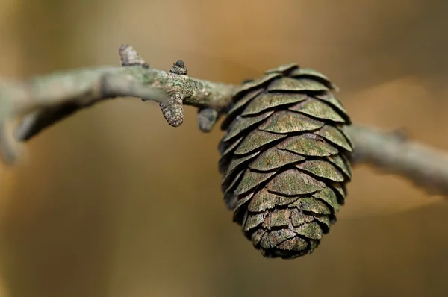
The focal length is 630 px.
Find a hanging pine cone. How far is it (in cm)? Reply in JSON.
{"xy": [286, 160], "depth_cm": 10.0}
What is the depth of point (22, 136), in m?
0.11
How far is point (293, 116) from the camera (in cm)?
10.4
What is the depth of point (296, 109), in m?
0.10
